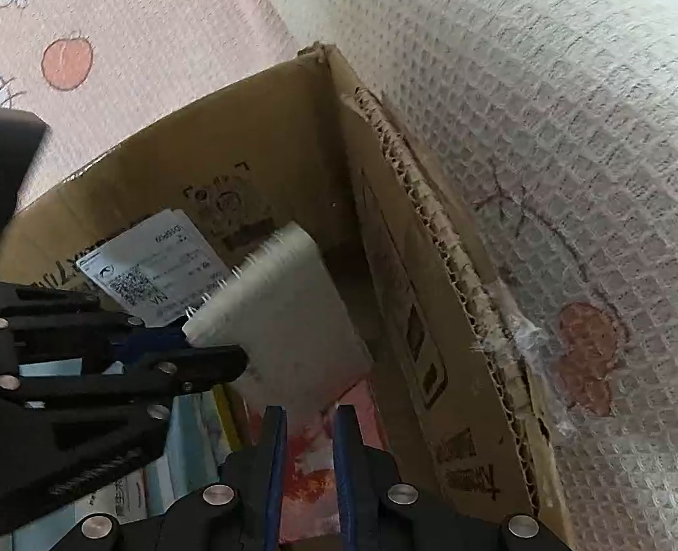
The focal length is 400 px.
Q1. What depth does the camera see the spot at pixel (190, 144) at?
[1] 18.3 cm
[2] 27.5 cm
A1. 1

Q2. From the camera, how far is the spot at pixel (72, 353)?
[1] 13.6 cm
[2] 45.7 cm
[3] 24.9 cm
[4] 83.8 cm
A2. 1

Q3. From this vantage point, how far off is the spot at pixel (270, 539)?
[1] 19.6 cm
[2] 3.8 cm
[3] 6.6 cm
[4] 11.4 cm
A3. 3

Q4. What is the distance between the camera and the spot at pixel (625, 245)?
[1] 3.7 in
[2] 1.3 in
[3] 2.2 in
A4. 1

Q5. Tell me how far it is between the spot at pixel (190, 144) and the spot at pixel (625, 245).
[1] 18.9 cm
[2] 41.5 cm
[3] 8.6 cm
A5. 1

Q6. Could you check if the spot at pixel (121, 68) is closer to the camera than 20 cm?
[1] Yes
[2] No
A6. 2

